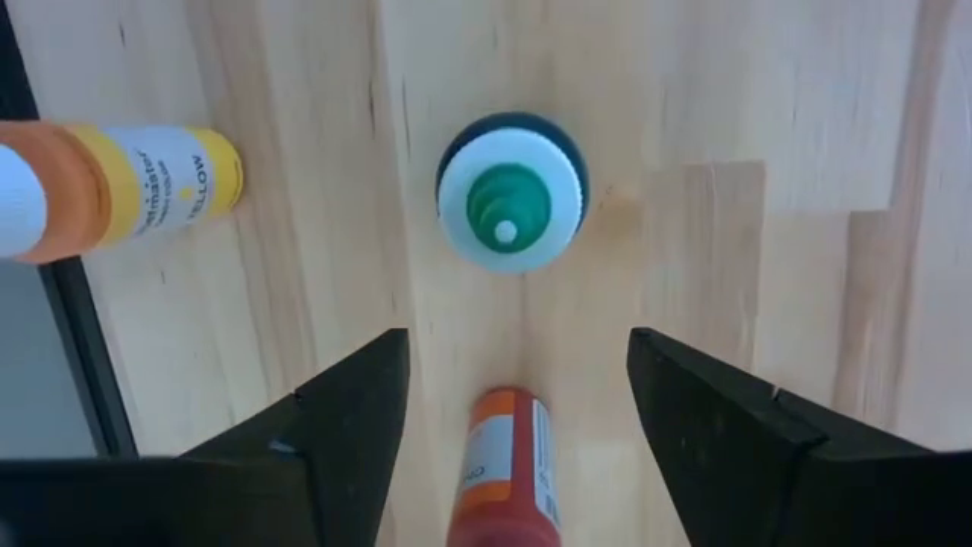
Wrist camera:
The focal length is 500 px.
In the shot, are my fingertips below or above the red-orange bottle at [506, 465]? above
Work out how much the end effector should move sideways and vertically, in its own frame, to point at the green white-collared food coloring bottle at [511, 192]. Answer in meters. left 0.004 m, up 0.029 m
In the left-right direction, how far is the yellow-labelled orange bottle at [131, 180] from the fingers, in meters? left 0.108 m
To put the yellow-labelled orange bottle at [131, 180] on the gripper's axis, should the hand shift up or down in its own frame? up
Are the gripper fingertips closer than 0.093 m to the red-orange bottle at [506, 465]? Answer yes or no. yes
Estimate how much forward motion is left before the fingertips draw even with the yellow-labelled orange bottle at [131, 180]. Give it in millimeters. about 40 mm
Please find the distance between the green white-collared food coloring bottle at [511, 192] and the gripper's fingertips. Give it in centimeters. about 4.5 cm
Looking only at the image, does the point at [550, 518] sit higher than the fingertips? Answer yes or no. no
